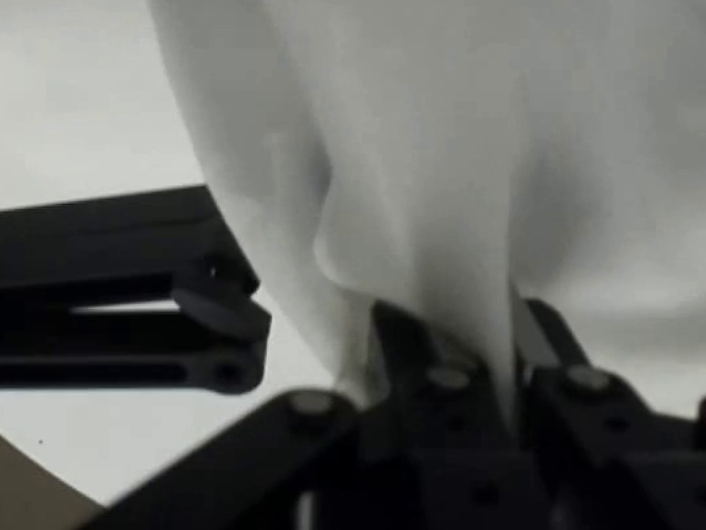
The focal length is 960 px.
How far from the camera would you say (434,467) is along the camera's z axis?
105mm

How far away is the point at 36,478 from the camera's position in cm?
203.4

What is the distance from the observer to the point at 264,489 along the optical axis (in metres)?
0.106

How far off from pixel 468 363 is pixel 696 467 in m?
0.040

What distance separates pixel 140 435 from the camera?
0.771 meters

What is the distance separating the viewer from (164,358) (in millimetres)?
338

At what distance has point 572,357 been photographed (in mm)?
144

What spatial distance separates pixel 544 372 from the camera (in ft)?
0.451

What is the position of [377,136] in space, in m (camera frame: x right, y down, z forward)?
(0.004, -0.023, 0.172)

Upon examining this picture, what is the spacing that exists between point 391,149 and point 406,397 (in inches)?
2.22

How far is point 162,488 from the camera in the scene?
0.105m

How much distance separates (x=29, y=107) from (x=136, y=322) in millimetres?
278

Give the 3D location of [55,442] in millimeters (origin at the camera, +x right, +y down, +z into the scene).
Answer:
(-244, 146, 780)

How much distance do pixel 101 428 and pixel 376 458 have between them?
0.685 meters

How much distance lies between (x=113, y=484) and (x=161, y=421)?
3.82 inches

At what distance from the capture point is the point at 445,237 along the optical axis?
0.540 ft

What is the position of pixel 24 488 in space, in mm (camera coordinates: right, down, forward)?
(-713, 485, 2061)
